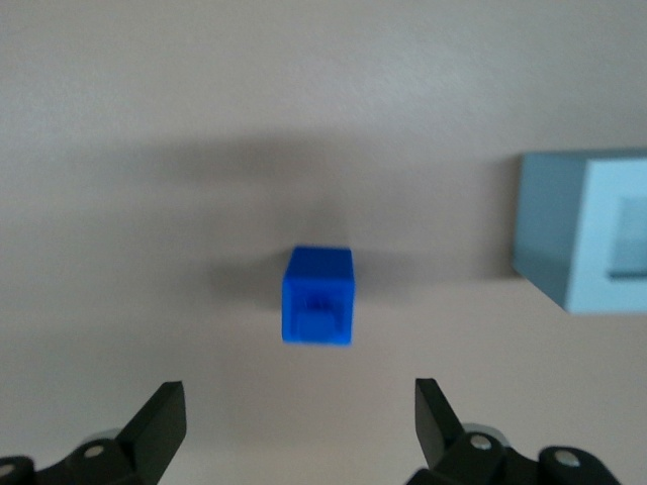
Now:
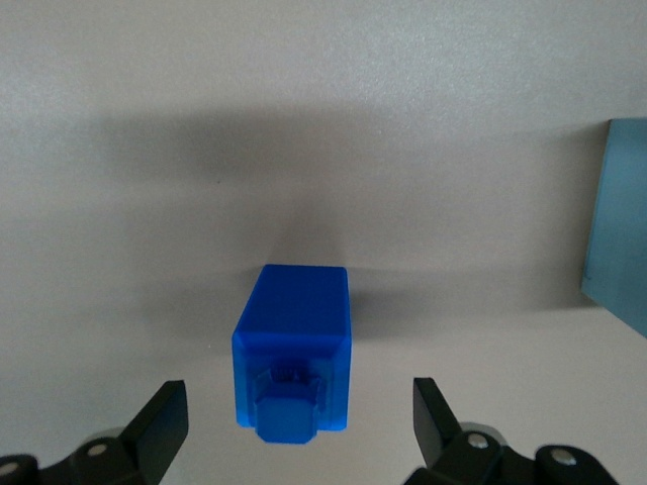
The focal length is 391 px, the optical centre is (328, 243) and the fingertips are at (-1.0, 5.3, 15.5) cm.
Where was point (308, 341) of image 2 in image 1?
[329, 285]
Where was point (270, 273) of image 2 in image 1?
[300, 250]
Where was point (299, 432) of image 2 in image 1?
[323, 336]
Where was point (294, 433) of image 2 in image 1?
[320, 337]
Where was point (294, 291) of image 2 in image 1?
[317, 260]
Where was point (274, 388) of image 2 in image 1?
[309, 309]
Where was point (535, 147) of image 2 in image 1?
[475, 168]
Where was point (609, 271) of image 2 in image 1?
[529, 255]
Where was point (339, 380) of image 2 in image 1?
[346, 309]
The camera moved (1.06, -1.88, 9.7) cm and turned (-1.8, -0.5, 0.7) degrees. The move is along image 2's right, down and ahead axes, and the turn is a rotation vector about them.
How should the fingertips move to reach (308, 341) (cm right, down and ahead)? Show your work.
Match in image 1: (329, 285)
Lens distortion: small
With the camera's turn undone = (329, 285) rotated by (1.8, 0.5, -0.7) degrees = (333, 273)
Shift in y = 273 - 341 = -68 px
Pixels from centre = 273 - 243 = 30 px
Depth = (focal length · move down - pixels from centre · move ahead) / shift = (391 · (-1.88) - 30 · 9.7) / (-68) = (-735.08 - 291) / (-68) = -1026.08 / (-68) = 15.1 cm
Right of the camera = (x - centre x) · depth / focal length = (308 - 328) · 15.1 / 391 = -0.8 cm
Down from the camera = (y - centre y) · depth / focal length = (341 - 243) · 15.1 / 391 = 3.8 cm
From the fingertips = (right, down, depth) - fingertips = (-0.8, 3.8, 15.1) - (-1.0, 5.3, 15.5) = (0.2, -1.5, -0.4) cm
Between the fingers? maybe
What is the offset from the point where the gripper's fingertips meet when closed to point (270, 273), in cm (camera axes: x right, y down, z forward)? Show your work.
Match in image 1: (300, 250)
Lens distortion: small
With the camera's turn undone = (300, 250) rotated by (1.8, 0.5, -0.7) degrees = (303, 238)
Shift in y = 238 - 273 = -35 px
Pixels from centre = 238 - 243 = -5 px
Depth = (focal length · move down - pixels from centre · move ahead) / shift = (391 · (-1.88) - (-5) · 9.7) / (-35) = (-735.08 - (-48.5)) / (-35) = -686.58 / (-35) = 19.6 cm
Right of the camera = (x - centre x) · depth / focal length = (270 - 328) · 19.6 / 391 = -2.9 cm
Down from the camera = (y - centre y) · depth / focal length = (273 - 243) · 19.6 / 391 = 1.5 cm
From the fingertips = (right, down, depth) - fingertips = (-2.9, 1.5, 19.6) - (-1.0, 5.3, 15.5) = (-1.9, -3.8, 4.1) cm
Between the fingers? no
